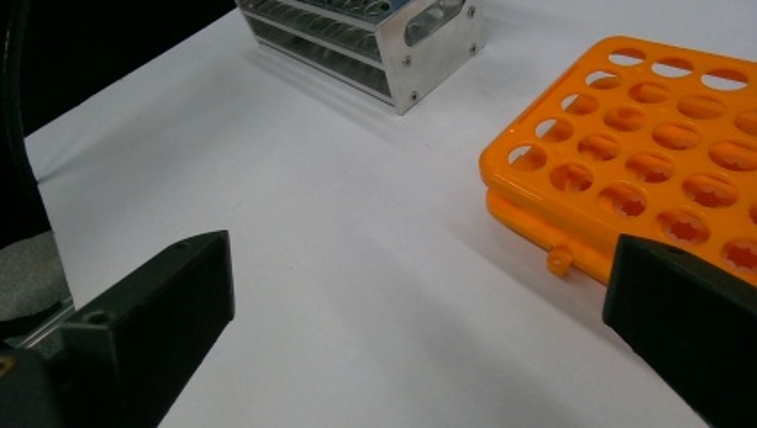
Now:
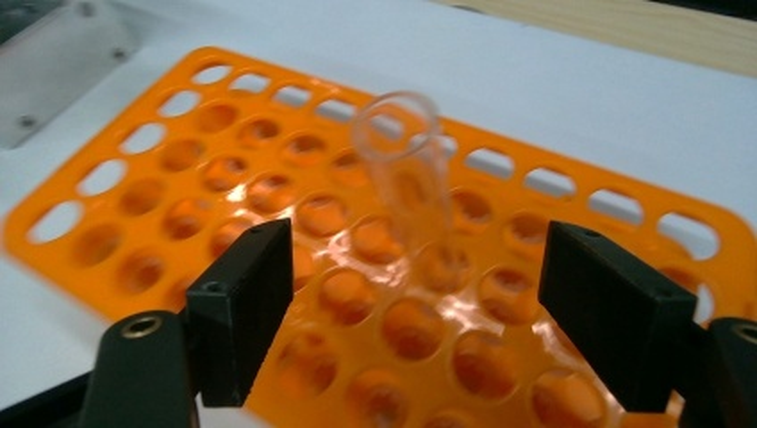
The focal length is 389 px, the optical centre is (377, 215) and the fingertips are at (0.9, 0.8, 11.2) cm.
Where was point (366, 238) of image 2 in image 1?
out of view
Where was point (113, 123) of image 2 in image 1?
[549, 92]
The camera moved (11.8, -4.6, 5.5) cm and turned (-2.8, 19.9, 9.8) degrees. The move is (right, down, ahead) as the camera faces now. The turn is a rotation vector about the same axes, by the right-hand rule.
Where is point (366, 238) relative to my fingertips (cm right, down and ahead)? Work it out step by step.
Match in image 1: out of view, so can't triangulate
Depth by eye ≈ 13.1 cm
Right of the camera = (x − centre x) × depth / focal length = (366 − 377) × 13.1 / 389 = -0.4 cm
Down from the camera = (y − centre y) × depth / focal length = (238 − 215) × 13.1 / 389 = 0.8 cm
From the fingertips = (right, down, depth) − fingertips = (-0.4, 0.8, 13.1) − (0.9, 0.8, 11.2) = (-1.3, 0.0, 1.9) cm
Is that point where the fingertips would close? no
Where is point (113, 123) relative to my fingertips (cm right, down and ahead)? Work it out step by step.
Match in image 1: (549, 92)
Lens distortion: small
Corrected for the turn = (549, 92) rotated by (2.8, -19.9, -9.8) degrees = (383, 66)
Disparity in x = 383 − 113 = 270 px
Pixels from centre = 383 − 377 = 6 px
Depth = (focal length × move right − pixels from centre × move ahead) / disparity = (389 × 11.8 − 6 × 5.5) / 270 = (4590.2 − 33) / 270 = 4557.2 / 270 = 16.9 cm
Right of the camera = (x − centre x) × depth / focal length = (113 − 377) × 16.9 / 389 = -11.5 cm
Down from the camera = (y − centre y) × depth / focal length = (123 − 215) × 16.9 / 389 = -4.0 cm
From the fingertips = (right, down, depth) − fingertips = (-11.5, -4.0, 16.9) − (0.9, 0.8, 11.2) = (-12.4, -4.8, 5.7) cm
Is that point where the fingertips would close? no
